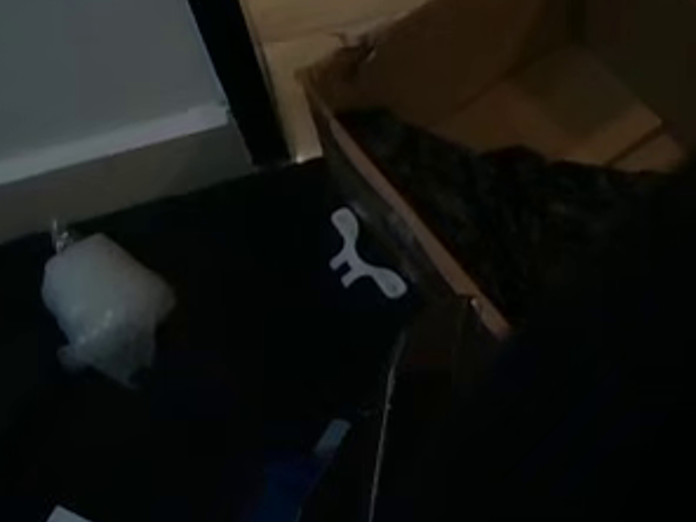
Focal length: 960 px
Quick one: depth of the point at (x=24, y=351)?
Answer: About 68.3 centimetres.
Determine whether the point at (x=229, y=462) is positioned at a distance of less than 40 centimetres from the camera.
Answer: No.
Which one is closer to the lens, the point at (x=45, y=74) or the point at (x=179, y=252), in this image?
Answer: The point at (x=45, y=74).
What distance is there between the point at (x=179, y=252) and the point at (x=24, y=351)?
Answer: About 11.9 centimetres.
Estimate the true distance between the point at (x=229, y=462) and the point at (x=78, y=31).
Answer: About 28.6 centimetres.
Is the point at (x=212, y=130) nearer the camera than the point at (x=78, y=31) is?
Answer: No.
